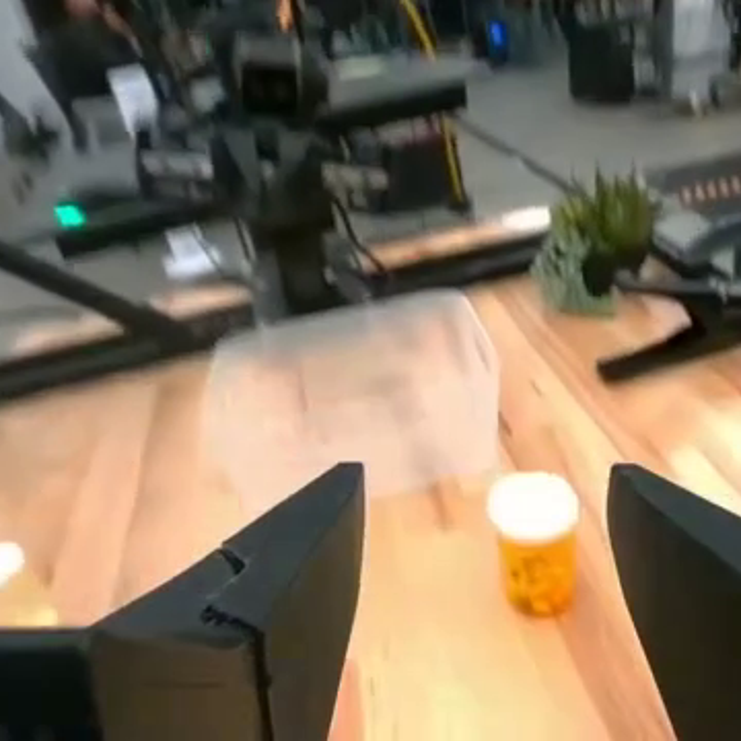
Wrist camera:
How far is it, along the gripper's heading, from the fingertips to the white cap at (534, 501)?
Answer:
20.7 centimetres
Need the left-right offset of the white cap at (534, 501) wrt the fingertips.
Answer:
right 4.2 centimetres
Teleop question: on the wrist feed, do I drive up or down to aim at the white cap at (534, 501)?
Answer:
down
